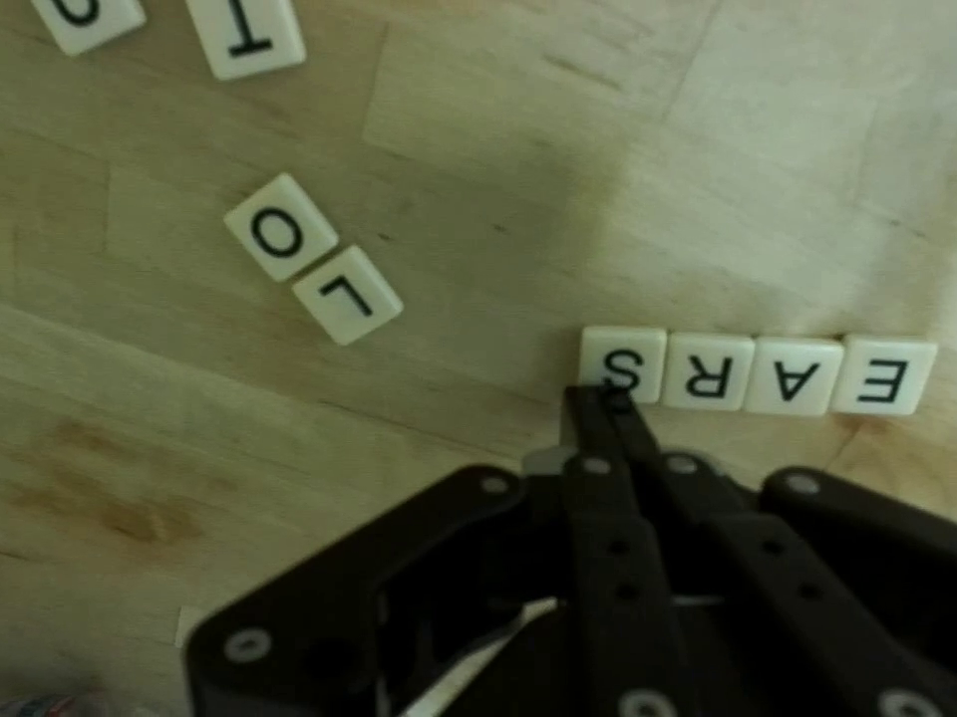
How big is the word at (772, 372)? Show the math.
Actual size ≈ 7.5 cm
Edge pixels: (580, 366), (927, 378)
Apparent size = √((927 − 580)² + (378 − 366)²) = 347 px
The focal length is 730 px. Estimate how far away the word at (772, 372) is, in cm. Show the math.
Depth = focal length × actual size / apparent size = 730 × 7.5 / 347 = 15.8 cm
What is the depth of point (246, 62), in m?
0.141
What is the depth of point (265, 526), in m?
0.213
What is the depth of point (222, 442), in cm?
19.8
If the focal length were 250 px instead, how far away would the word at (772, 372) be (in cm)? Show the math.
Depth = focal length × actual size / apparent size = 250 × 7.5 / 347 = 5.4 cm
